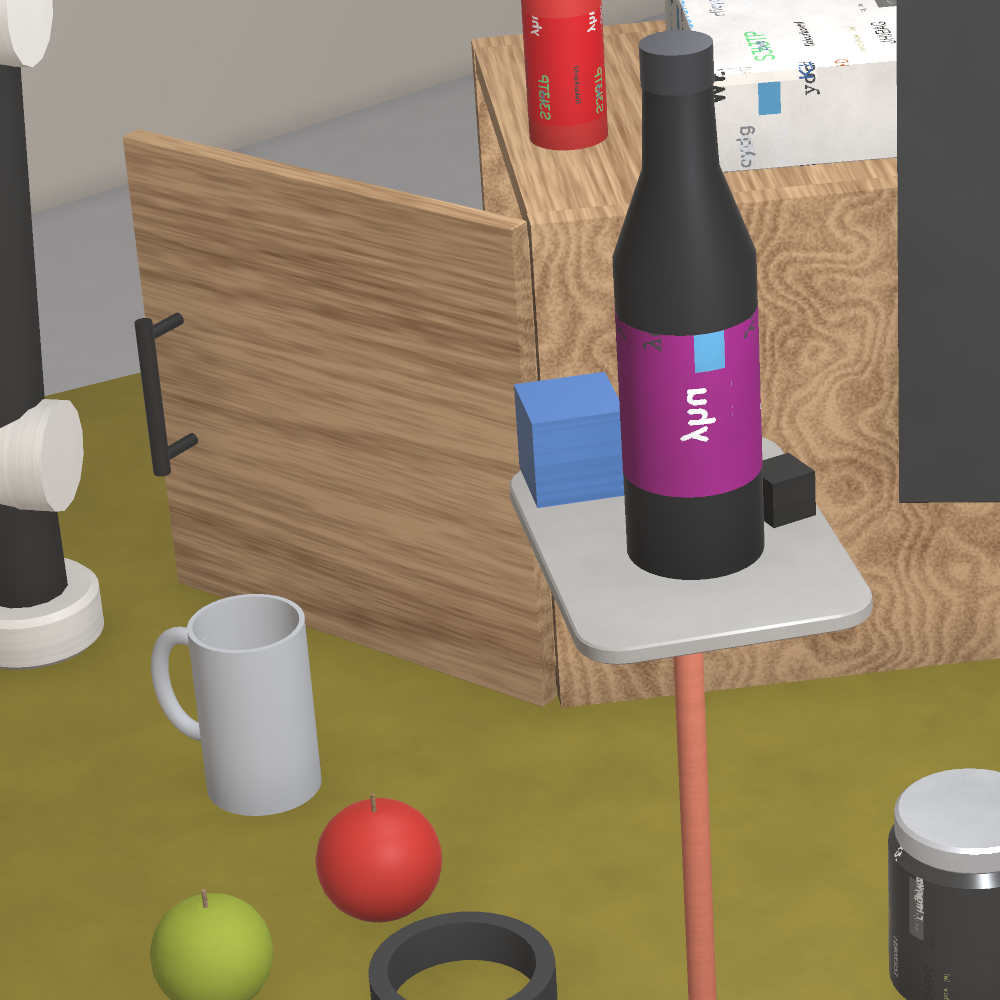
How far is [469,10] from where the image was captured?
524.5cm

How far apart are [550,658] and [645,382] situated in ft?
1.850

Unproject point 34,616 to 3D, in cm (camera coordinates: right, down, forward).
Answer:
(-28.4, 7.1, 195.1)

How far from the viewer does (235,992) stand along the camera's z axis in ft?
5.299

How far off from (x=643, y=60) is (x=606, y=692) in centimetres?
66.7

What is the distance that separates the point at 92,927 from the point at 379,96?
358.8cm

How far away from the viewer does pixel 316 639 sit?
197.4cm

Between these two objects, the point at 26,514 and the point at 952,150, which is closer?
the point at 952,150

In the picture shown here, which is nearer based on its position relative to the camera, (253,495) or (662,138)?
(662,138)

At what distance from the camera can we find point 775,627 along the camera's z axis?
132.8cm

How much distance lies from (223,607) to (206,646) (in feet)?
0.164

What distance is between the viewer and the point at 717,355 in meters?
1.319

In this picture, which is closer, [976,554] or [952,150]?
[952,150]

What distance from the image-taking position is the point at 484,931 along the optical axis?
1657 millimetres

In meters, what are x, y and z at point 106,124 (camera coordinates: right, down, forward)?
(-0.602, -0.575, 4.893)

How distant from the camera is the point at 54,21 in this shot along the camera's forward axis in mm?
4775

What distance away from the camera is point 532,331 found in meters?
1.780
